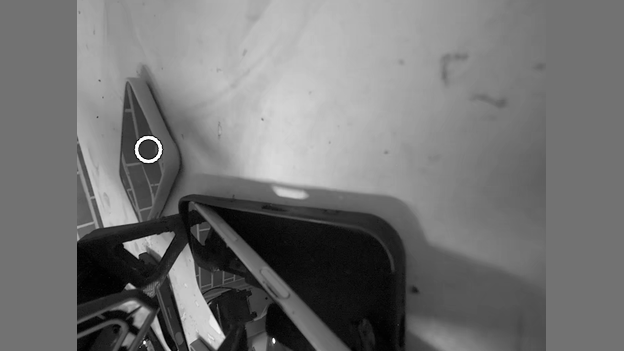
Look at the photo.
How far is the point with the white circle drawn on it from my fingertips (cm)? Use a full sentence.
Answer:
Straight-line range from the fingertips to the point with the white circle drawn on it: 16.8 cm.
